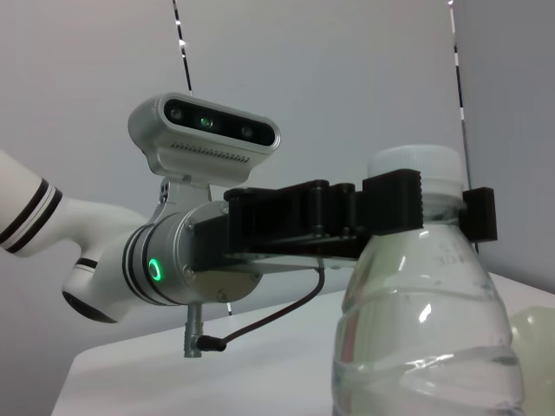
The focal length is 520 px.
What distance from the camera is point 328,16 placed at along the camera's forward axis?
2.473 ft

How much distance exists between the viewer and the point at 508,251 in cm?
76.8

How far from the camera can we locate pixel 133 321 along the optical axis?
2.468ft

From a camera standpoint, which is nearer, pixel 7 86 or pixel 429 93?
pixel 7 86

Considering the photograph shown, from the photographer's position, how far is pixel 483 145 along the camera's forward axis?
777 mm

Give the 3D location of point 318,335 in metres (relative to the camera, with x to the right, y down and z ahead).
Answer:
(0.043, 0.155, 0.641)

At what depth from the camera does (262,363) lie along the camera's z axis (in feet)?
1.93

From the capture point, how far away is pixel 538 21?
0.62 metres

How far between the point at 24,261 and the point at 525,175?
26.47 inches

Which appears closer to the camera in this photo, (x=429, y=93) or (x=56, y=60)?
(x=56, y=60)

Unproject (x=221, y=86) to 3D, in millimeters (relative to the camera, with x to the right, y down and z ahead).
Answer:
(-87, -173, 737)

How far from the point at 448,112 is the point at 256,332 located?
1.445 ft

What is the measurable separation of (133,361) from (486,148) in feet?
1.86

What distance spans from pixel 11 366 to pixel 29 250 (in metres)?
0.41

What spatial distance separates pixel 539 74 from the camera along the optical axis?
636mm

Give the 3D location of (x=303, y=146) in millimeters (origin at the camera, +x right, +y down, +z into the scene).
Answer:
(29, -92, 772)

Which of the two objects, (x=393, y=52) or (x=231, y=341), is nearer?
(x=231, y=341)

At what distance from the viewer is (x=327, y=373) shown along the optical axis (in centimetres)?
53.7

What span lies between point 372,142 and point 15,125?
0.49 metres

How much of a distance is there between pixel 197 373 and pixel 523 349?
1.097ft

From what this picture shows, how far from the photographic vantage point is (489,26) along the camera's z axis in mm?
711
